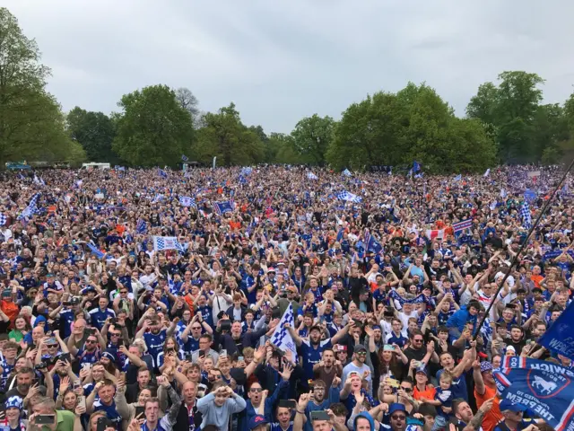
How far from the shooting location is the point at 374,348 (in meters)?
6.64

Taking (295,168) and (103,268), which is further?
(295,168)

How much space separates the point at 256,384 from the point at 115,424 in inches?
61.3

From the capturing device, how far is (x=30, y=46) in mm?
41719

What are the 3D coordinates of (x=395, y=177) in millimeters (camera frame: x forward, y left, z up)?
(43500, -9907, 3494)

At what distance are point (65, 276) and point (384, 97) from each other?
5103cm

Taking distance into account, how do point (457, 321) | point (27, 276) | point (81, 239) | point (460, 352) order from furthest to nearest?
point (81, 239), point (27, 276), point (457, 321), point (460, 352)

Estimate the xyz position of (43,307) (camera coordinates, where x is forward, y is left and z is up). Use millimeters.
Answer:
(8227, 4222, -1594)

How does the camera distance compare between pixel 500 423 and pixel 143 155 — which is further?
pixel 143 155

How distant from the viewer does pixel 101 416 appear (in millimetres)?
4910

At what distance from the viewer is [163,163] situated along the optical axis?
229 feet

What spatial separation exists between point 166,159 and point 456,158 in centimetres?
4147

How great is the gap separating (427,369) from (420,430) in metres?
1.62

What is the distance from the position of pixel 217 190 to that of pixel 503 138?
62922 mm

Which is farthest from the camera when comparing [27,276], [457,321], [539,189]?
[539,189]

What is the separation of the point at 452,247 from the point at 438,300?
183 inches

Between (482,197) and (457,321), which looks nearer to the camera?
(457,321)

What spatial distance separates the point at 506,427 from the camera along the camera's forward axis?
4.66 meters

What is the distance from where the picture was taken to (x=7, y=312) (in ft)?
28.6

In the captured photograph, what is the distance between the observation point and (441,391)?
5.51 m

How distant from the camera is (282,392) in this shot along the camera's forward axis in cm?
557

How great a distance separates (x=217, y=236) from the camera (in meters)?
15.8

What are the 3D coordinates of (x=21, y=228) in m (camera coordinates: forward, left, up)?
(16.44, 9.18, -0.45)
